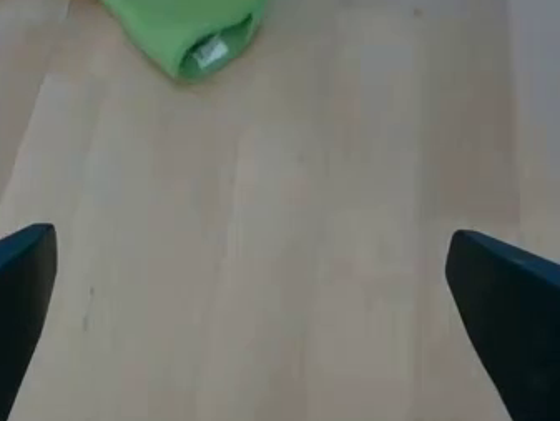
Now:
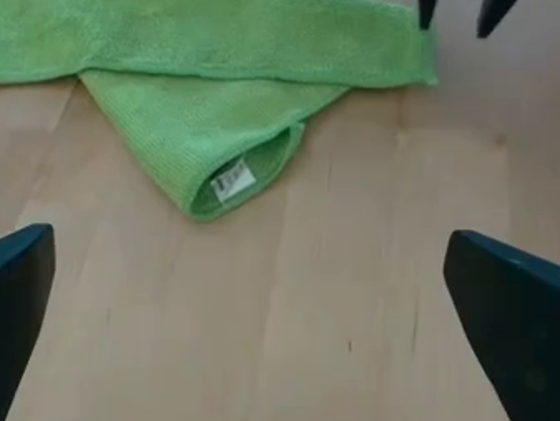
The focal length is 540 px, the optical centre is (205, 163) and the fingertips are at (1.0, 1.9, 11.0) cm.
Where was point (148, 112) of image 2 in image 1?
[140, 1]
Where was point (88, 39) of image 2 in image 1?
out of view
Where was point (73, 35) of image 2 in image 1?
out of view
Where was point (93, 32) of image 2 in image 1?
out of view
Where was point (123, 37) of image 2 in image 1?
out of view
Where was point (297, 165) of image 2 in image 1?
[260, 33]
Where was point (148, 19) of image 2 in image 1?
out of view
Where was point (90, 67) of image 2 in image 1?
out of view
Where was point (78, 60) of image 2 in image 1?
out of view
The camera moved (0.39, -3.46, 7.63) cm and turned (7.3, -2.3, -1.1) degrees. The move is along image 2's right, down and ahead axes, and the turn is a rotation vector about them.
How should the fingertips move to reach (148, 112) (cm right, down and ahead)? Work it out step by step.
In image 1: (140, 1)
Lens distortion: small
Corrected for the turn = (140, 1) rotated by (-7.3, 2.3, 1.1) degrees = (166, 73)
Shift in y = 73 − 112 = -39 px
Pixels from centre = 73 − 163 = -90 px
Depth = (focal length × move down − pixels from centre × move ahead) ÷ shift = (540 × (-3.46) − (-90) × 7.63) ÷ (-39) = (-1868.4 − (-686.7)) ÷ (-39) = -1181.7 ÷ (-39) = 30.3 cm
Right of the camera = (x − centre x) × depth ÷ focal length = (148 − 205) × 30.3 ÷ 540 = -3.2 cm
Down from the camera = (y − centre y) × depth ÷ focal length = (112 − 163) × 30.3 ÷ 540 = -2.9 cm
Offset = (right, down, depth) − fingertips = (-3.2, -2.9, 30.3) − (1.0, 1.9, 11.0) = (-4.2, -4.8, 19.3) cm
Between the fingers? no
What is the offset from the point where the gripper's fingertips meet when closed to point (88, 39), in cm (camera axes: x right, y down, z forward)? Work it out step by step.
In image 1: out of view, so can't triangulate
Depth ≈ 33.1 cm
Right of the camera = (x − centre x) × depth ÷ focal length = (88 − 205) × 33.1 ÷ 540 = -7.2 cm
Down from the camera = (y − centre y) × depth ÷ focal length = (39 − 163) × 33.1 ÷ 540 = -7.6 cm
Offset = (right, down, depth) − fingertips = (-7.2, -7.6, 33.1) − (1.0, 1.9, 11.0) = (-8.2, -9.5, 22.1) cm
Between the fingers? no
